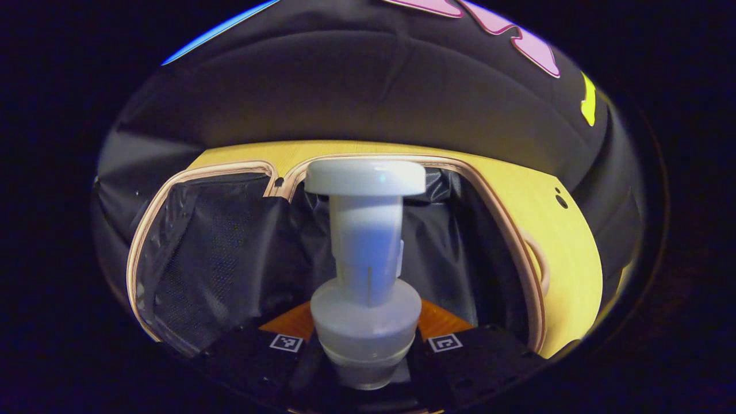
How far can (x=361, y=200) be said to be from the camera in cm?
5.7

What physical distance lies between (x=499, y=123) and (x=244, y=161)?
445 mm

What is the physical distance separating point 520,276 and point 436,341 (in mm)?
118

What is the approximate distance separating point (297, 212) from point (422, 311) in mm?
158

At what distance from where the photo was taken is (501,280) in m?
0.136

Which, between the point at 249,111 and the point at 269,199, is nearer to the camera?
the point at 269,199

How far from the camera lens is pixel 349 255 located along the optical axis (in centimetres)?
6.5

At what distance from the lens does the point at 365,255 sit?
6.3 cm

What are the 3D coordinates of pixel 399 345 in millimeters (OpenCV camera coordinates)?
(13, 74, 67)

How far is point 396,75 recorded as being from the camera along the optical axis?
0.656ft

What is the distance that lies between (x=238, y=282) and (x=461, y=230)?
0.241 metres

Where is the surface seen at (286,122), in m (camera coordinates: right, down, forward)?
(-0.164, -0.191, 0.293)

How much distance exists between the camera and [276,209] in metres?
0.157

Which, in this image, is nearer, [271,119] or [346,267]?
[346,267]

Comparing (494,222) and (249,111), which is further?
(249,111)

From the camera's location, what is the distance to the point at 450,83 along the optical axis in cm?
20.1

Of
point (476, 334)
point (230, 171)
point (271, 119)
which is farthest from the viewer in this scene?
point (271, 119)

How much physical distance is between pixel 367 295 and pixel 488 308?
6.11 inches

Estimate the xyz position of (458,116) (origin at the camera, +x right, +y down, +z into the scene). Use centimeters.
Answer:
(15.5, -19.1, 26.7)

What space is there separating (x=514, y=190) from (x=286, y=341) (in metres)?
0.456

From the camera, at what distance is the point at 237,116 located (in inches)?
9.64

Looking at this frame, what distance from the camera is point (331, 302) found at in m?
0.080

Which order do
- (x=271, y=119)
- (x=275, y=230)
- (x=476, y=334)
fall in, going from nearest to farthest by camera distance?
1. (x=476, y=334)
2. (x=275, y=230)
3. (x=271, y=119)
